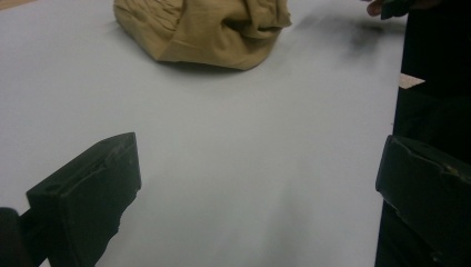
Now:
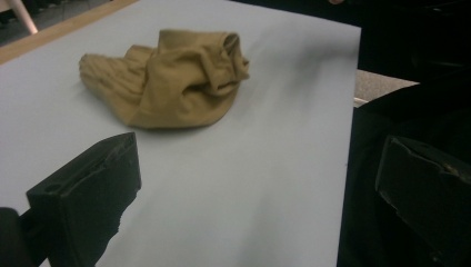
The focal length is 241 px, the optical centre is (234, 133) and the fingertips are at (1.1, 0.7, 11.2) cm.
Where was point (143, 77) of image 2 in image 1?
[179, 13]
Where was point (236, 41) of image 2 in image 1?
out of view
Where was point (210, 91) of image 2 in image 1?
[249, 32]
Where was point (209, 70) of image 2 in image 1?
[251, 4]
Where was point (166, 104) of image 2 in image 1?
[202, 33]
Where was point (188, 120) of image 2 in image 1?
[223, 58]
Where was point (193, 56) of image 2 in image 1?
out of view
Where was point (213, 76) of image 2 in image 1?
[256, 11]
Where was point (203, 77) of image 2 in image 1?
[244, 11]
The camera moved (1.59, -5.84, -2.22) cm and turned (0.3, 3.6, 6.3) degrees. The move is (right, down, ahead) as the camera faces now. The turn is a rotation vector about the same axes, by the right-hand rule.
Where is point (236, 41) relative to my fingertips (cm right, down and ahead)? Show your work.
In image 1: out of view, so can't triangulate
Estimated depth ≈ 28.2 cm
Right of the camera = (x − centre x) × depth ÷ focal length = (236 − 234) × 28.2 ÷ 241 = 0.2 cm
Down from the camera = (y − centre y) × depth ÷ focal length = (41 − 133) × 28.2 ÷ 241 = -10.8 cm
From the fingertips = (right, down, depth) − fingertips = (0.2, -10.8, 28.2) − (1.1, 0.7, 11.2) = (-0.9, -11.5, 17.0) cm
Between the fingers? no
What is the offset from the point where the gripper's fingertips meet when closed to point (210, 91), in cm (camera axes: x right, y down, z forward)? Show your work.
In image 1: (249, 32)
Lens distortion: small
Without the rotation = (249, 32) rotated by (-0.3, -3.6, -6.3) degrees = (223, 33)
Parallax in y = 33 − 91 = -58 px
Pixels from centre = 33 − 133 = -100 px
Depth = (focal length × move down − pixels from centre × move ahead) ÷ parallax = (241 × (-5.84) − (-100) × (-2.22)) ÷ (-58) = (-1407.44 − 222) ÷ (-58) = -1629.44 ÷ (-58) = 28.1 cm
Right of the camera = (x − centre x) × depth ÷ focal length = (210 − 234) × 28.1 ÷ 241 = -2.8 cm
Down from the camera = (y − centre y) × depth ÷ focal length = (91 − 133) × 28.1 ÷ 241 = -4.9 cm
From the fingertips = (right, down, depth) − fingertips = (-2.8, -4.9, 28.1) − (1.1, 0.7, 11.2) = (-3.9, -5.6, 16.9) cm
Between the fingers? no
